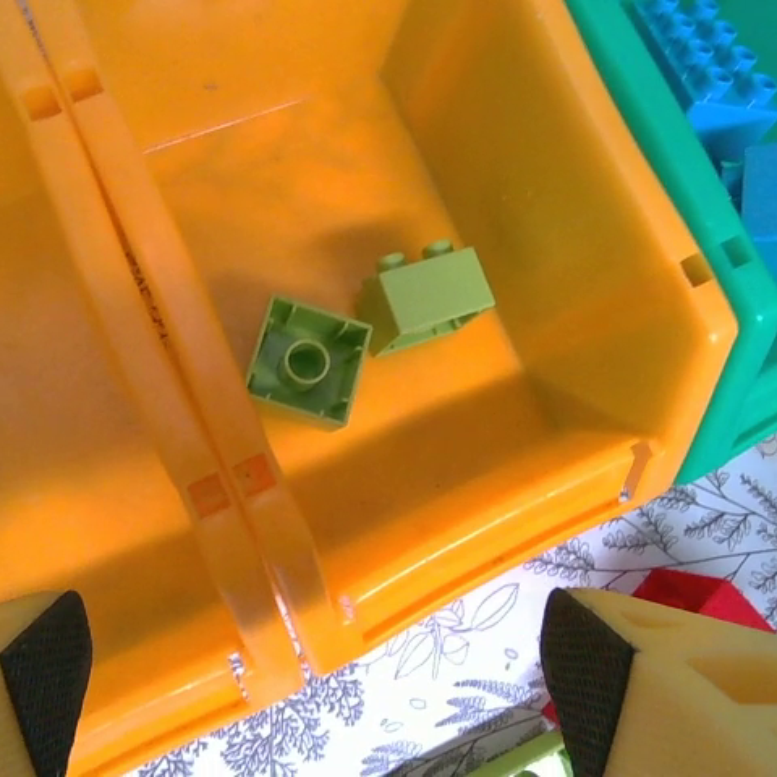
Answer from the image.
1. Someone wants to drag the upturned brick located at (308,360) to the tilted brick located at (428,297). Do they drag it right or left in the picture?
right
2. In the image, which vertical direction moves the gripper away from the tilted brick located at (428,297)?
down
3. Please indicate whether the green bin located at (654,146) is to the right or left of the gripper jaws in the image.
right
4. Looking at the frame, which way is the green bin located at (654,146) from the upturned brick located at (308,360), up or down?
up
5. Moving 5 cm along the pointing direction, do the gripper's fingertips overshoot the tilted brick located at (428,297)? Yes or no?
no
